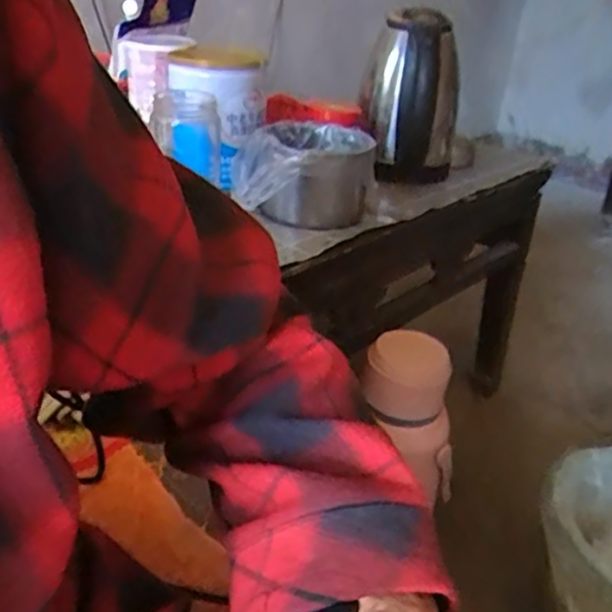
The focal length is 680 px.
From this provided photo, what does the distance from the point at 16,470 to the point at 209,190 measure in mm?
189

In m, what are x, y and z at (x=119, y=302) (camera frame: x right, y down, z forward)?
(-0.072, -0.001, 0.260)

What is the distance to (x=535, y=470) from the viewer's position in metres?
1.21

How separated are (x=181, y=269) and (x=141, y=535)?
0.25 meters

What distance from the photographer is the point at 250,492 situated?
0.954 ft

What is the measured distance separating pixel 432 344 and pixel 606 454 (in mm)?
280

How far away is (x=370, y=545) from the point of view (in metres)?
0.25

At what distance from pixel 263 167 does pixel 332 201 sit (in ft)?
0.30

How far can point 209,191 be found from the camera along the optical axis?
1.156 feet

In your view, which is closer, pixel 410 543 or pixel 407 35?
pixel 410 543

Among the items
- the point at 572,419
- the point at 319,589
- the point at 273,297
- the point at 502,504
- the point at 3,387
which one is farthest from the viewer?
the point at 572,419

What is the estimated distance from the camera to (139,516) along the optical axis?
46.3 centimetres

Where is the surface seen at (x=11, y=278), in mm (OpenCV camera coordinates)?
(-84, -8, 191)

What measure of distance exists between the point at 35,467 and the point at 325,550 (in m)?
0.11

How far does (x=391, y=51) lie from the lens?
38.77 inches

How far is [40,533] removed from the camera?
21.2 cm

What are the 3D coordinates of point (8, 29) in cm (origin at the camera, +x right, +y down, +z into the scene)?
(-9.3, -8.6, 21.0)

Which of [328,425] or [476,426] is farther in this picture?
[476,426]

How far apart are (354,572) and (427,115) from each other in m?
0.80

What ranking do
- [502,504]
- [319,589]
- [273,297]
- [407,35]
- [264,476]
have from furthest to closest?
[502,504] → [407,35] → [273,297] → [264,476] → [319,589]

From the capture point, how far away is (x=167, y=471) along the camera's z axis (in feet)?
1.67

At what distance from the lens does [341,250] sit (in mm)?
758

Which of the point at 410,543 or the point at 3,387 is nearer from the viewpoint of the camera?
the point at 3,387
